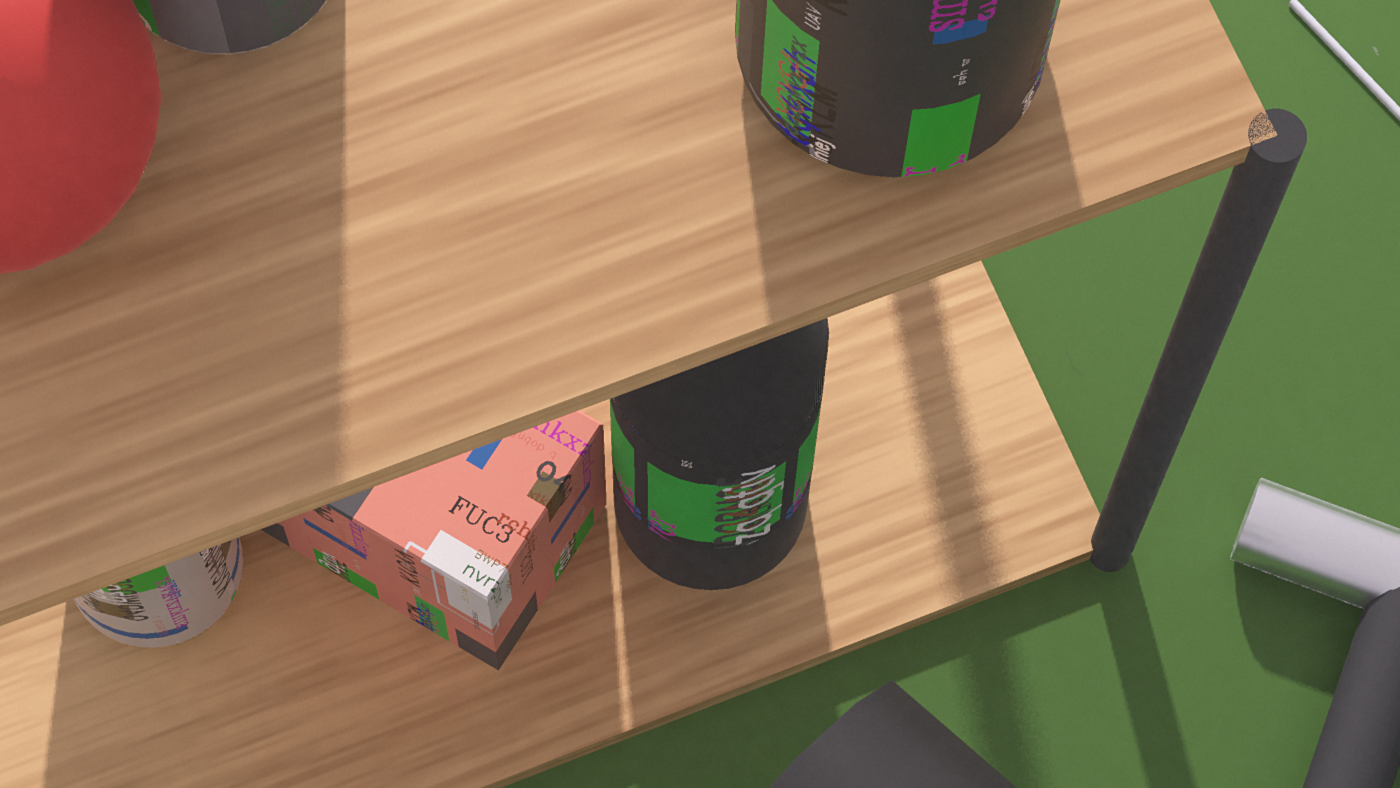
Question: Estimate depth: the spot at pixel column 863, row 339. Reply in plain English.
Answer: 1073 millimeters from the camera.

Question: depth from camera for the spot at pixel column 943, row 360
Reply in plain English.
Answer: Estimated at 1071 millimeters.

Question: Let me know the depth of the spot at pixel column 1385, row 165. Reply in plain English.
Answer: Its depth is about 1107 millimeters.

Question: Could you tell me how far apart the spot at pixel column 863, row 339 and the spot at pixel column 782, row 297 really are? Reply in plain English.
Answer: The distance is about 317 millimeters.

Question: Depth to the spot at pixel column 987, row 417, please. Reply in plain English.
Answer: The depth is 1064 millimeters.

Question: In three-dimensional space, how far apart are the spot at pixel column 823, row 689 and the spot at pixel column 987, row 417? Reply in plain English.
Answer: That's roughly 100 millimeters.

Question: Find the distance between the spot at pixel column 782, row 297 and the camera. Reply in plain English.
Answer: Close to 758 millimeters.

